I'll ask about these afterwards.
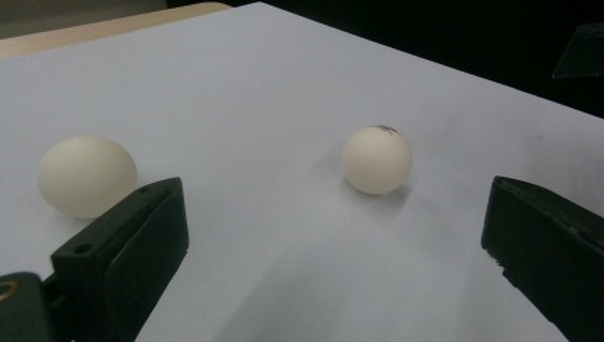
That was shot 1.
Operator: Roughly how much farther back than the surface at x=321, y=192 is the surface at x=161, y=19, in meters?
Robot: about 0.214 meters
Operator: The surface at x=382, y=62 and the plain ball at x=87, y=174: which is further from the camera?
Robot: the surface at x=382, y=62
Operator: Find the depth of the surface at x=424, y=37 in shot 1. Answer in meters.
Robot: about 0.704 meters
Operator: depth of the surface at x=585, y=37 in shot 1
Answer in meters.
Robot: about 0.149 meters
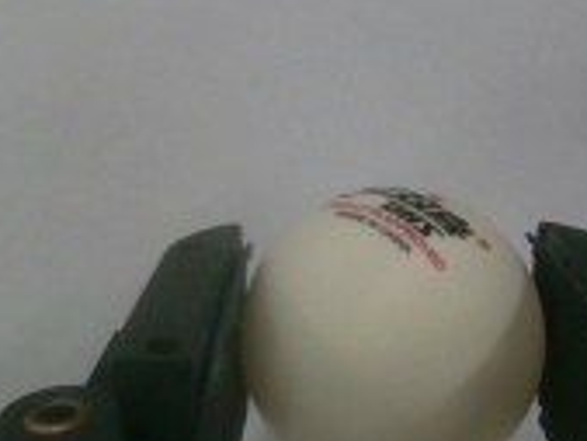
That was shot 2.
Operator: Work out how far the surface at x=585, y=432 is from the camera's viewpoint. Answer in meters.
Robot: about 0.077 meters
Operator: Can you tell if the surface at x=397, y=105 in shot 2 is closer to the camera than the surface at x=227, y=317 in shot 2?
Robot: no
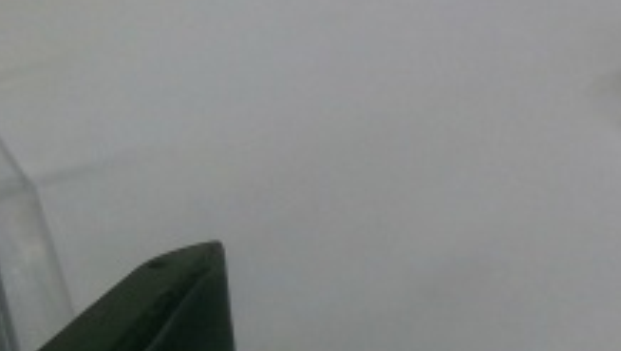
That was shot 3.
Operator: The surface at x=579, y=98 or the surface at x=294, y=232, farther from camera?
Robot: the surface at x=579, y=98
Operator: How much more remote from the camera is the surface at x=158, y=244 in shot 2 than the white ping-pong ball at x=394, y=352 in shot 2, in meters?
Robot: about 0.089 meters
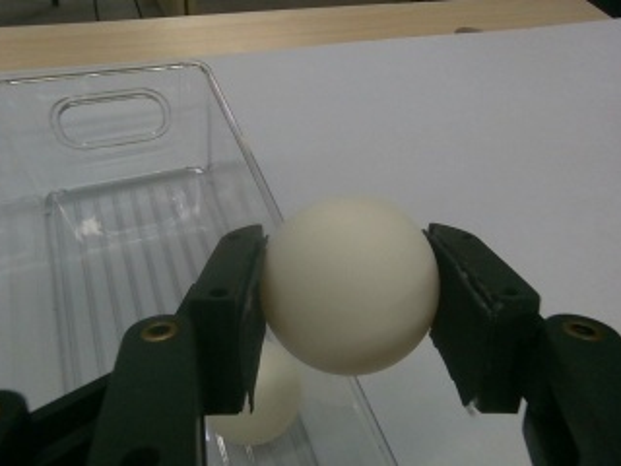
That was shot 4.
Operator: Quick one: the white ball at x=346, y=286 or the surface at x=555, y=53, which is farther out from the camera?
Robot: the surface at x=555, y=53
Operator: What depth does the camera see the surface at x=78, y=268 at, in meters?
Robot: about 0.214 meters
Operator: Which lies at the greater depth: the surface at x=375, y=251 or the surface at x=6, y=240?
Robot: the surface at x=6, y=240
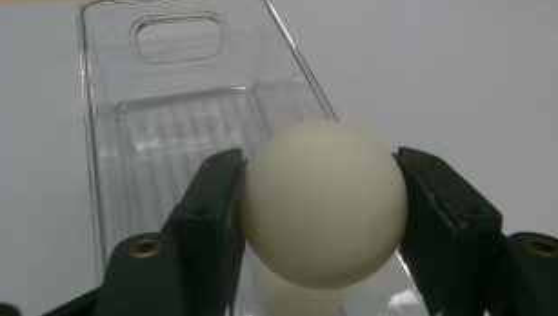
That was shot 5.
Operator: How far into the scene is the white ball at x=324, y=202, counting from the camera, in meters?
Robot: about 0.071 meters
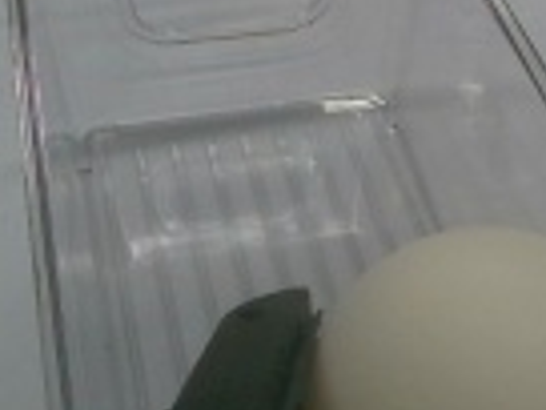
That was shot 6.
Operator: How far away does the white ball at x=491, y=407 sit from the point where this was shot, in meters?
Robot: about 0.068 meters
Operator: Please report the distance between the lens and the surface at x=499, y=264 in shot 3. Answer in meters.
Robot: about 0.217 meters
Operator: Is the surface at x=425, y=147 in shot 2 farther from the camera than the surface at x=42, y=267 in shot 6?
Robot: yes
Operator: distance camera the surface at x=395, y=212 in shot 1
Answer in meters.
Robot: about 0.185 meters
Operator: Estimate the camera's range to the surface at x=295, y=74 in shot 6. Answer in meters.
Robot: about 0.269 meters
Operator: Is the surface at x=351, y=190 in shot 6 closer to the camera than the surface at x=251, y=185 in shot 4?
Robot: no
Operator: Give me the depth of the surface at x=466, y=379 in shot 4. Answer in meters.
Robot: about 0.075 meters
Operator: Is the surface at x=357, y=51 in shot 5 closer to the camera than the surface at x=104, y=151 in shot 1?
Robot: no
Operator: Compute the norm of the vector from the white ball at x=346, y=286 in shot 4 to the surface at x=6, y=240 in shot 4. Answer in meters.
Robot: about 0.223 meters
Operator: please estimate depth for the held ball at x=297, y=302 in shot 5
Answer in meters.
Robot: about 0.189 meters
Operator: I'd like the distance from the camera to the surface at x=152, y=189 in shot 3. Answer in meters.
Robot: about 0.248 meters
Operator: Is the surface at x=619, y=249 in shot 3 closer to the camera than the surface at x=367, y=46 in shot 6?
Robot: yes
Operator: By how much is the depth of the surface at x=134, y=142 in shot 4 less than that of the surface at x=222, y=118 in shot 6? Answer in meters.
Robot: 0.035 meters
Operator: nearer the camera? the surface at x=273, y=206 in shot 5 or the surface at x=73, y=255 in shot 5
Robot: the surface at x=273, y=206 in shot 5
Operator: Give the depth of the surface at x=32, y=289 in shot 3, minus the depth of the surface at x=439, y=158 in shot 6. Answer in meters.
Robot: -0.037 meters
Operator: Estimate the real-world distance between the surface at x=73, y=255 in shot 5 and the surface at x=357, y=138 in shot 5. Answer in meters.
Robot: about 0.181 meters
